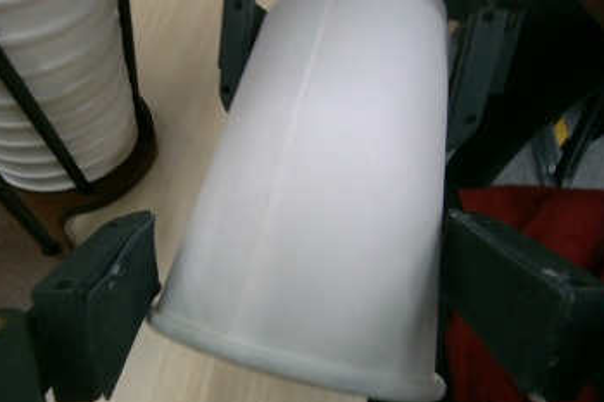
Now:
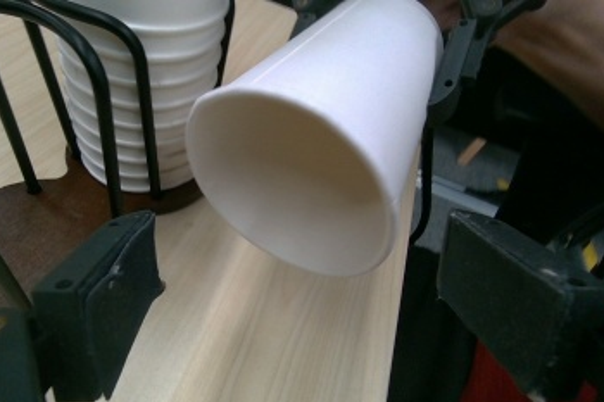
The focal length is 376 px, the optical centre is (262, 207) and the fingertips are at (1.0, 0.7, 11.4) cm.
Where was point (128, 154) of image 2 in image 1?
[29, 155]
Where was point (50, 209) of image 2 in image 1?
out of view
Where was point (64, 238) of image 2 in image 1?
out of view
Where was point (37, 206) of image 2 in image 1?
out of view
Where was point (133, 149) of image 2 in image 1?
[32, 149]
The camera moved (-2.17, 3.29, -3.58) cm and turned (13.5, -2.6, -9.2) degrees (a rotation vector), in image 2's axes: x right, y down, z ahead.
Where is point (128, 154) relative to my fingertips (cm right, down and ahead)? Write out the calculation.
In image 1: (29, 155)
Lens distortion: small
Corrected for the turn = (29, 155) rotated by (-13.5, 2.6, 9.2) degrees = (59, 210)
Parallax in x = 59 − 128 = -69 px
Pixels from centre = 59 − 262 = -203 px
Depth = (focal length × move right − pixels from centre × move ahead) ÷ parallax = (376 × (-2.17) − (-203) × (-3.58)) ÷ (-69) = (-815.92 − 726.74) ÷ (-69) = -1542.66 ÷ (-69) = 22.4 cm
Right of the camera = (x − centre x) × depth ÷ focal length = (128 − 262) × 22.4 ÷ 376 = -8.0 cm
Down from the camera = (y − centre y) × depth ÷ focal length = (154 − 207) × 22.4 ÷ 376 = -3.2 cm
From the fingertips = (right, down, depth) − fingertips = (-8.0, -3.2, 22.4) − (1.0, 0.7, 11.4) = (-9.0, -3.9, 11.0) cm
Between the fingers? no
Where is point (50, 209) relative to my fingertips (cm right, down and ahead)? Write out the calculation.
In image 1: out of view, so can't triangulate
Depth by eye ≈ 22.8 cm
Right of the camera = (x − centre x) × depth ÷ focal length = (50 − 262) × 22.8 ÷ 376 = -12.9 cm
Down from the camera = (y − centre y) × depth ÷ focal length = (209 − 207) × 22.8 ÷ 376 = 0.1 cm
From the fingertips = (right, down, depth) − fingertips = (-12.9, 0.1, 22.8) − (1.0, 0.7, 11.4) = (-13.9, -0.6, 11.4) cm
Between the fingers? no
